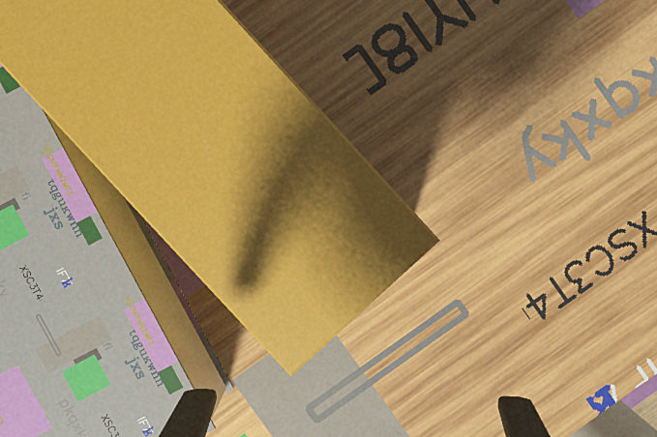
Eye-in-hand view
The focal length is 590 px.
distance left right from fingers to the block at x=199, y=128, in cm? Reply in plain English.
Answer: The side-to-side move that centers the gripper on the block at x=199, y=128 is 4.1 centimetres left.
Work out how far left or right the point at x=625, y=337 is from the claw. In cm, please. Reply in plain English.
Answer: For the fingers to line up with the point at x=625, y=337, the hand should shift 9.6 centimetres right.
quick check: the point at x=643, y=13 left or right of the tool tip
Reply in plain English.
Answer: Compared with the jaws, the point at x=643, y=13 is off to the right.
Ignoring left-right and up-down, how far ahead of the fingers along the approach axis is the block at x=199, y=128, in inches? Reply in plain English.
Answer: Measured along the approach axis, the fingertips are short of the block at x=199, y=128 by 1.7 inches.
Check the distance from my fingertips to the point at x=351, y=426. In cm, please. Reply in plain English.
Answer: Straight-line range from the fingertips to the point at x=351, y=426: 9.2 centimetres.
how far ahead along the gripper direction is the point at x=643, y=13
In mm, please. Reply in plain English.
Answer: Depth-wise, along the approach, the point at x=643, y=13 lies in front of the fingers by 118 millimetres.
